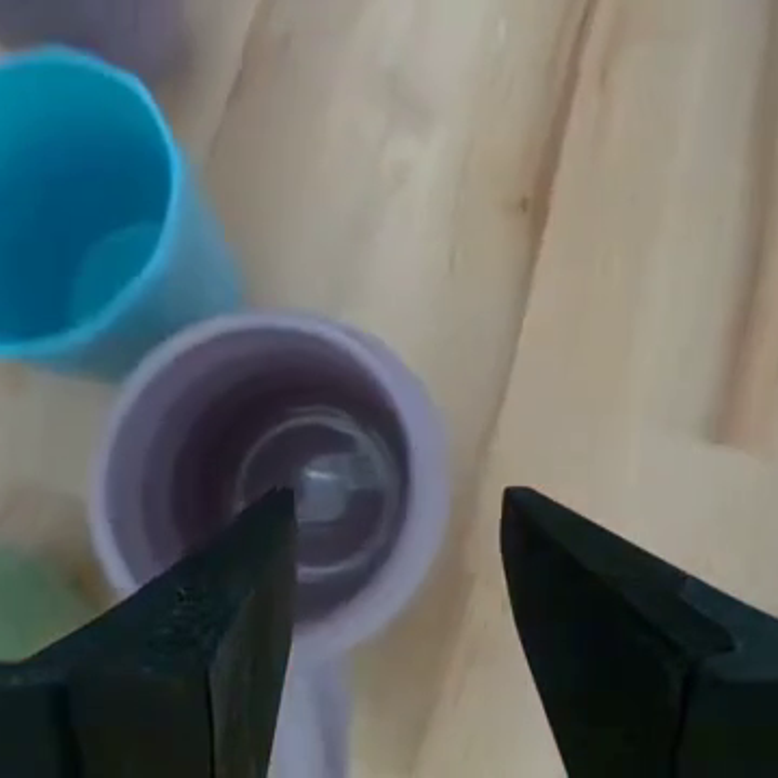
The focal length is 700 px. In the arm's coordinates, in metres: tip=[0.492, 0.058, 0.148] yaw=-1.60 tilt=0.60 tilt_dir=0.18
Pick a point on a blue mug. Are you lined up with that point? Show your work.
Blue mug: at (33, 206)
Spot straight below the gripper: (418, 523)
Error right in the picture ~ -0.127 m
Error up in the picture ~ 0.105 m
Picture right, in the arm's axes = (cos(yaw), sin(yaw)) = (cos(-1.60), sin(-1.60)) = (-0.029, -1.000)
Picture up, in the arm's axes = (-sin(yaw), cos(yaw)) = (1.000, -0.029)
Move = error right * picture right + error up * picture up = -0.127 * (-0.029, -1.000) + 0.105 * (1.000, -0.029) = (0.109, 0.124) m
New position = tip + move = (0.492, 0.058) + (0.109, 0.124) = (0.601, 0.182) m
Distance to move = sqrt(0.109**2 + 0.124**2) = 0.165 m
Lined up (within 0.02 m)? 0.165 >= 0.02, so no
